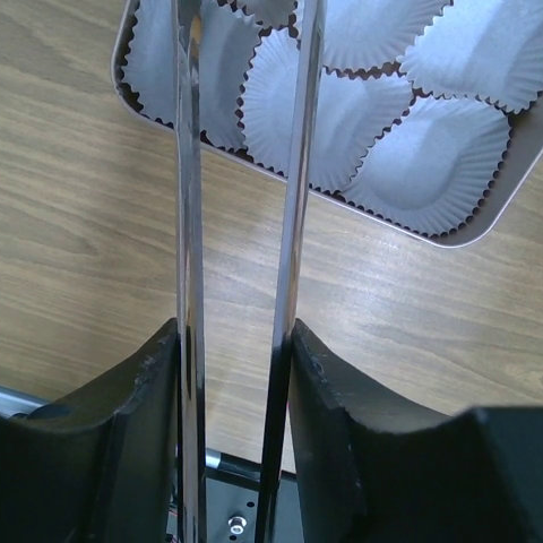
Q1. If I wanted my jaws lined up with the tray at column 534, row 127, how far would I slide sideways, in inches? No need to be exact.
A1. Right 5 in.

Q2. In the direction the gripper is pointing, how far off is the tray at column 534, row 127, in inches? No need to be exact.
A2. Roughly 4 in.

